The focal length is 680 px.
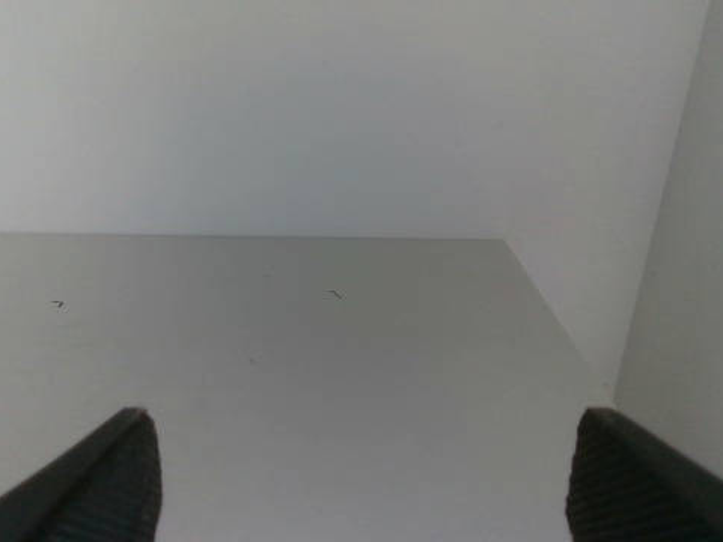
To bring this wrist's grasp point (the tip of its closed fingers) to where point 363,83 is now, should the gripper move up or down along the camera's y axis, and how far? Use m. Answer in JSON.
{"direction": "up", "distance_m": 0.199}

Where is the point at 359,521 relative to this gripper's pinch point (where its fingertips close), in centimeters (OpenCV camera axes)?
(-0.2, 9.0, 21.5)

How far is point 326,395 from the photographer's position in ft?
1.408

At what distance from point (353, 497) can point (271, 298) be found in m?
0.232

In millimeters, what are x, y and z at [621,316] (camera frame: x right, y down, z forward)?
(270, 48, 728)

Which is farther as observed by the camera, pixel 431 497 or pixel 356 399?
pixel 356 399

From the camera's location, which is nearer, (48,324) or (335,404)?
(335,404)

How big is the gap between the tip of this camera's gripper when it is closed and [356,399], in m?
0.312

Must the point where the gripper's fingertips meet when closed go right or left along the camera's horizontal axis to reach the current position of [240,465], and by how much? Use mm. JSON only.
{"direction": "left", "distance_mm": 66}

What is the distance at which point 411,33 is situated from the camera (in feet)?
1.938

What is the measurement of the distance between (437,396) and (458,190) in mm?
275

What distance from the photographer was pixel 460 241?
679mm

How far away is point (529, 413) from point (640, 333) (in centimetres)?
33.7

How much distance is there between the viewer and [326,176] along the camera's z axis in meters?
0.642

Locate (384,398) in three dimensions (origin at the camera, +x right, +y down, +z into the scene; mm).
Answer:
(15, 80, 431)

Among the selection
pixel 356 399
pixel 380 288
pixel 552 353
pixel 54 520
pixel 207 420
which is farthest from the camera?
pixel 380 288

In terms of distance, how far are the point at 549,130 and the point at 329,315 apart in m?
0.278

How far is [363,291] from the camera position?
568 mm

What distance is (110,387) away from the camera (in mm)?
425

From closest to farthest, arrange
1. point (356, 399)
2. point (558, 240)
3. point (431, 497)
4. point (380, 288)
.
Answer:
point (431, 497), point (356, 399), point (380, 288), point (558, 240)

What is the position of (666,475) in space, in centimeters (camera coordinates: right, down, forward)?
(4.0, 2.7, 9.3)

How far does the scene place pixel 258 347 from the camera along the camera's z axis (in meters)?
0.479

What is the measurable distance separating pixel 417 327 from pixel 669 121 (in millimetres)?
322

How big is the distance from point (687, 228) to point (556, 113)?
6.11 inches

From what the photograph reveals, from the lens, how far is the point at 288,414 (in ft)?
1.342

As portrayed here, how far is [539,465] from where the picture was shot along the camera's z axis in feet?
1.248

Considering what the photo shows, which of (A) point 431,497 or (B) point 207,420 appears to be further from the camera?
(B) point 207,420
